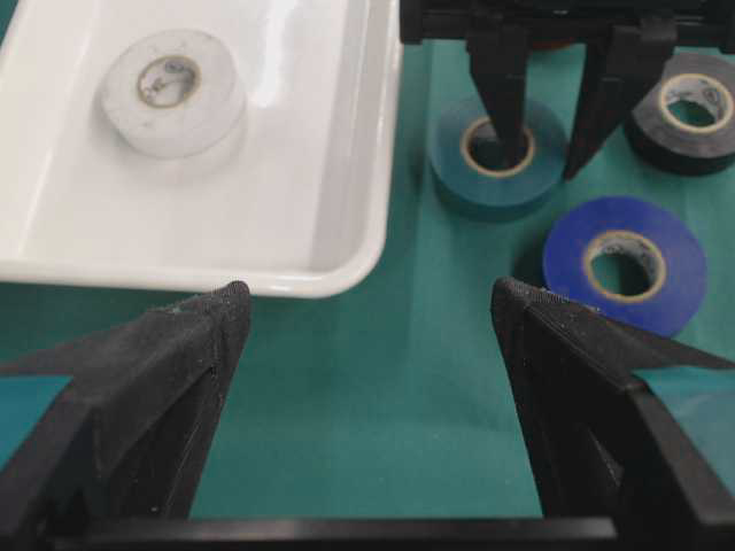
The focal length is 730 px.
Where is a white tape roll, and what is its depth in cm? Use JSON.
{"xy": [172, 91], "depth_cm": 40.9}
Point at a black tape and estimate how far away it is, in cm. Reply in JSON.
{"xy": [685, 149], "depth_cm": 36.1}
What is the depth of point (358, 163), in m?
0.38
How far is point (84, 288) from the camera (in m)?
0.38
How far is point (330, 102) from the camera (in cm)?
41.4
